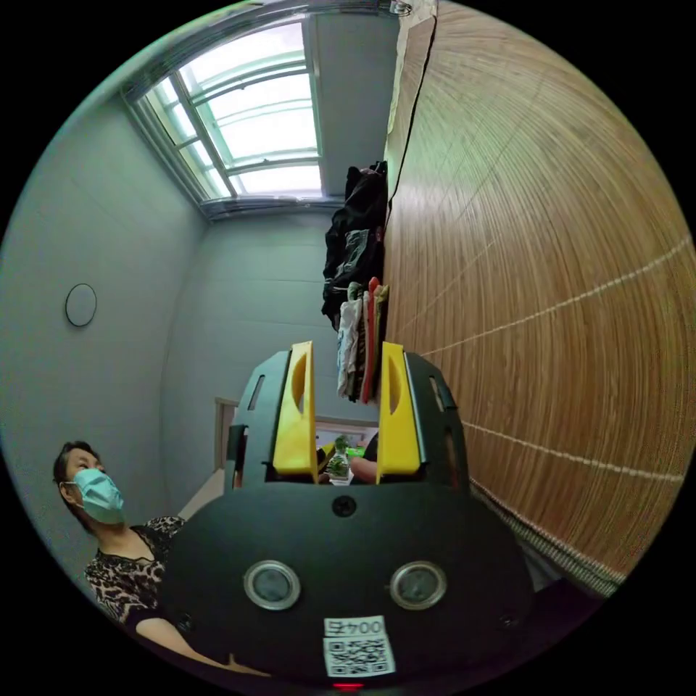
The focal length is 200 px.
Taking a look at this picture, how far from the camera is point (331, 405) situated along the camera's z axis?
232.5cm

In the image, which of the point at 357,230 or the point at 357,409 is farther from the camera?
the point at 357,409

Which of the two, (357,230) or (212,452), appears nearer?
(357,230)

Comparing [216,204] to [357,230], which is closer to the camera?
[357,230]

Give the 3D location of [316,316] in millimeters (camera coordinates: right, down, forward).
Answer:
(-420, -486, 2477)

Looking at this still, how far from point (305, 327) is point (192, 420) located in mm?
2155

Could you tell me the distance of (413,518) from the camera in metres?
0.04

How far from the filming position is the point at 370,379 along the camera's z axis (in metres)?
0.73

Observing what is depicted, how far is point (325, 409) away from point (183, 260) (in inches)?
121.78

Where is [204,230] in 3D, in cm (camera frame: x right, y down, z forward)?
(-247.8, -211.8, 250.8)

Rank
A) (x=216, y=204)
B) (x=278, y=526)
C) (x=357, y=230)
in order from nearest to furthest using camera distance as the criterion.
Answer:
(x=278, y=526)
(x=357, y=230)
(x=216, y=204)

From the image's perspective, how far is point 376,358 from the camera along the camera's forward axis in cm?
74.2

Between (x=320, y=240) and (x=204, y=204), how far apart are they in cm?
207.9

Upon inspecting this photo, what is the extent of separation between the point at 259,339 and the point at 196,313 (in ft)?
3.83

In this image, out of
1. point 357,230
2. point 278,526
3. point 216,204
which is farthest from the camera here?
point 216,204

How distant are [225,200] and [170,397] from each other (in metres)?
3.14

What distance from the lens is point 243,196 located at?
2268mm

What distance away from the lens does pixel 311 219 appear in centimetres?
262.2

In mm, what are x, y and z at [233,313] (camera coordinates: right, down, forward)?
(-1574, -565, 2445)

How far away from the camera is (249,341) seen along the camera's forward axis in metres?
2.42

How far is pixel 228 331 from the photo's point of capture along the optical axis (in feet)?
7.94

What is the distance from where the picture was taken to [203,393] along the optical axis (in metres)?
2.34

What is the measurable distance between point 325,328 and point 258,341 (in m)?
0.89
